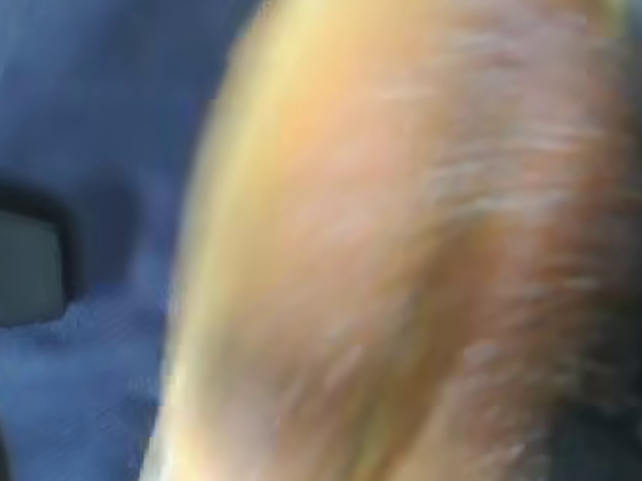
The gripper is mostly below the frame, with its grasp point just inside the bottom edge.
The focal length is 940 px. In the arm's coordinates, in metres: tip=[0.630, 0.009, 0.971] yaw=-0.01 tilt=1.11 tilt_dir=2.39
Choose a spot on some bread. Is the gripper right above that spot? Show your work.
Bread: pixel (414, 238)
Going straight down, the gripper lands at: (275, 476)
Offset right in the image ≈ 0.025 m
Offset up in the image ≈ 0.026 m
Image right, in the arm's axes = (cos(yaw), sin(yaw)) = (cos(-0.01), sin(-0.01)) = (1.000, -0.010)
Image up, in the arm's axes = (-sin(yaw), cos(yaw)) = (0.010, 1.000)
Move = offset right · image right + offset up · image up = 0.025 · (1.000, -0.010) + 0.026 · (0.010, 1.000) = (0.025, 0.026) m
Target = tip + move = (0.630, 0.009) + (0.025, 0.026) = (0.655, 0.035) m
Length of the move = √(0.025² + 0.026²) = 0.036 m
Lined up (within 0.02 m)? 0.036 ≥ 0.02, so no
